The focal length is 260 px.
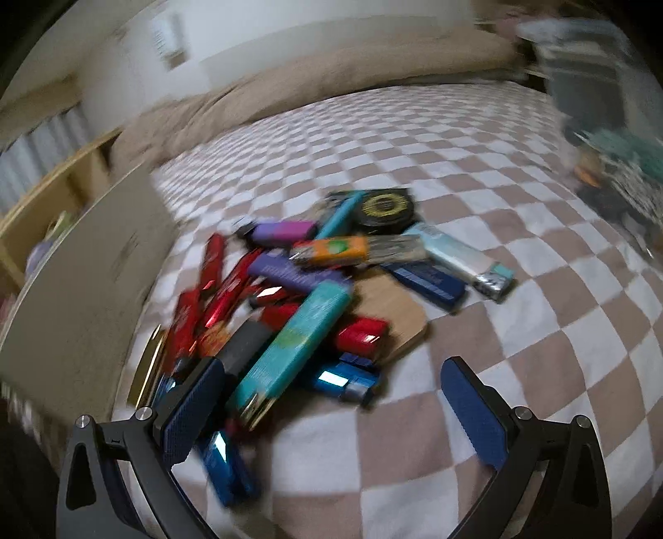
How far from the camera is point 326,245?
15.5 centimetres

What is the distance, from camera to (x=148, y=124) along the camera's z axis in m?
0.735

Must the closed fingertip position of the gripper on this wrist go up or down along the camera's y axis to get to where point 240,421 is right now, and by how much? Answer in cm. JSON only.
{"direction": "down", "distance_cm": 2.3}

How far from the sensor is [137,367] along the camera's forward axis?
145mm

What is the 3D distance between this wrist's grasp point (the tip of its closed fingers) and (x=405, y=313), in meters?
0.042

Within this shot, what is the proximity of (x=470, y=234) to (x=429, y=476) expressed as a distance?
156 millimetres

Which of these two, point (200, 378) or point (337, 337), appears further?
point (337, 337)

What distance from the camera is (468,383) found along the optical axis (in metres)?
0.080

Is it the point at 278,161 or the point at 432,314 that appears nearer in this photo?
the point at 432,314

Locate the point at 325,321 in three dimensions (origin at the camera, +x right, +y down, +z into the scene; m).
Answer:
(-0.004, 0.017, 0.117)

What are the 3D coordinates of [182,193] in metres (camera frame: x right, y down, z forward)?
(-0.307, -0.186, 0.431)

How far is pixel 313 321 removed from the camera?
0.388ft

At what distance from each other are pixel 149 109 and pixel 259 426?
1.386 m

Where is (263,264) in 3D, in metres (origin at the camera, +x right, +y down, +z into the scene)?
(-0.048, -0.014, 0.171)

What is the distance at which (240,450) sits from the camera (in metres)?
0.101

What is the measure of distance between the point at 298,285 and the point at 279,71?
3.407 feet

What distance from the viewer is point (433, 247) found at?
15.4 cm

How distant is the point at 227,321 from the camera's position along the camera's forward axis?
0.169 m

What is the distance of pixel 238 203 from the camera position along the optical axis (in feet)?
0.983

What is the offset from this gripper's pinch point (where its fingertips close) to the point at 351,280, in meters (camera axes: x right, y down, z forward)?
(0.010, -0.040, 0.024)

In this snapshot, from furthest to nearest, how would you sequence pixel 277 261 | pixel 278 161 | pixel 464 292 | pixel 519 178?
pixel 278 161, pixel 519 178, pixel 277 261, pixel 464 292

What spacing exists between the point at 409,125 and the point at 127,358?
512mm

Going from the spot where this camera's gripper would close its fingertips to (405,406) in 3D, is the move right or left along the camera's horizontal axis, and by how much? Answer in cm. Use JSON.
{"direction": "right", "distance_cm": 3.0}

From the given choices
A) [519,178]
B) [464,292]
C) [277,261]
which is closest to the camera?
[464,292]

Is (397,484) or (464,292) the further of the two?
(464,292)

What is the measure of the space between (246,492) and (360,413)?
0.213 feet

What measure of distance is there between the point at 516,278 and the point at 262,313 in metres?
0.156
